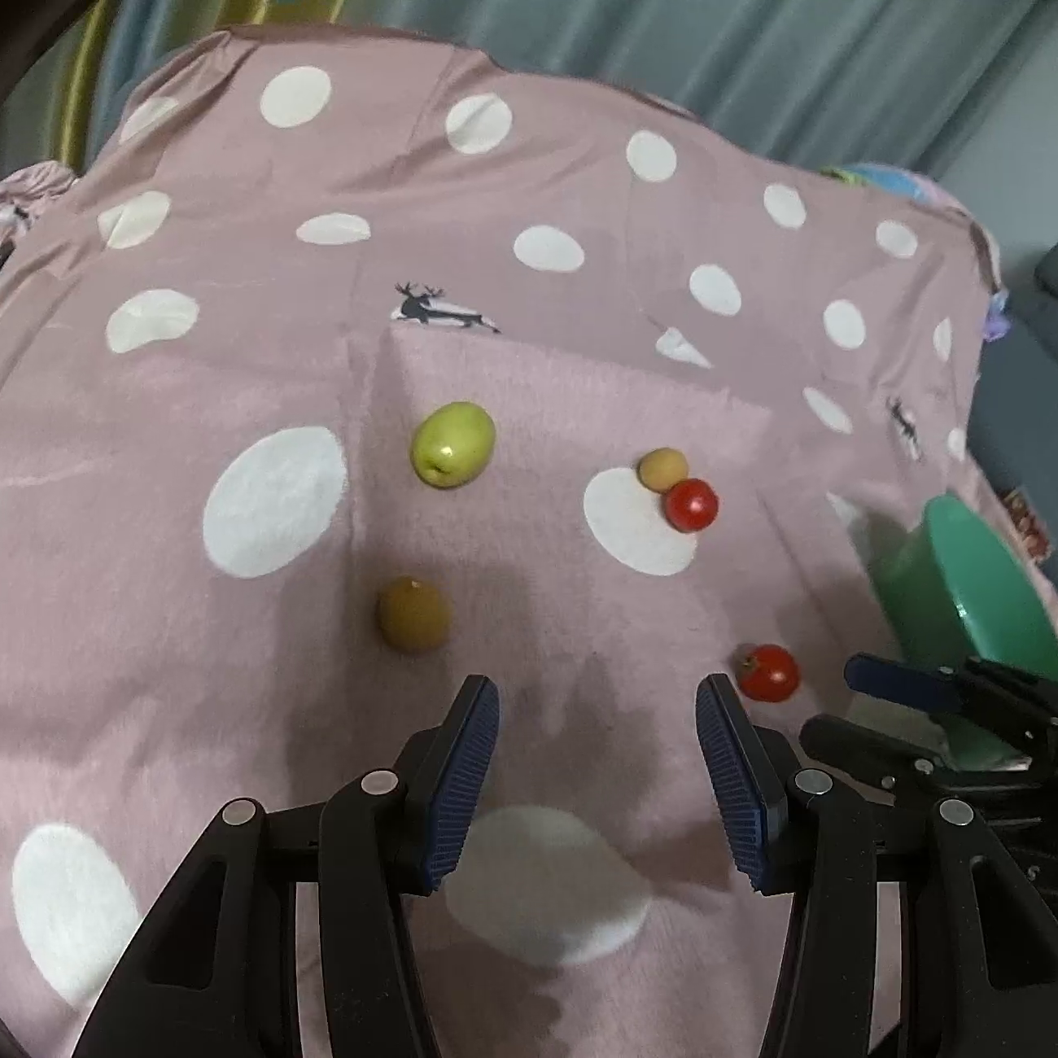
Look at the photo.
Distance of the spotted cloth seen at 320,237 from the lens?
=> 30.7 cm
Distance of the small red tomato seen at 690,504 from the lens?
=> 26.6 cm
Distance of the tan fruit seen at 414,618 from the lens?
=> 16.6 cm
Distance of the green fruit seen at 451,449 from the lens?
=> 20.9 cm
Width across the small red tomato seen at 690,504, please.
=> 3.0 cm
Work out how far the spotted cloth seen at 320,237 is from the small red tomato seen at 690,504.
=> 37.4 cm
